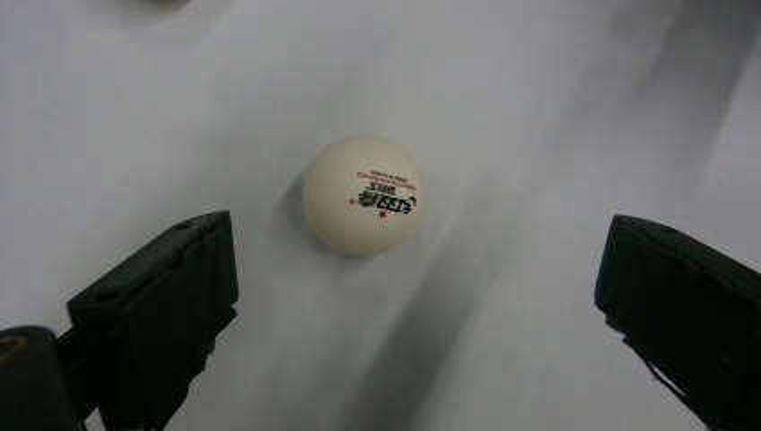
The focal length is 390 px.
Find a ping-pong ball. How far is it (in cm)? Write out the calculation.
Location: (363, 187)
Edges: (363, 135), (363, 255)
Apparent size = 255 - 135 = 120 px
Actual size ≈ 3.7 cm
Depth = focal length × actual size / apparent size = 390 × 3.7 / 120 = 12.0 cm
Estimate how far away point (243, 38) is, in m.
0.163
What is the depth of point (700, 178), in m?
0.171
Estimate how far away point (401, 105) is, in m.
0.164
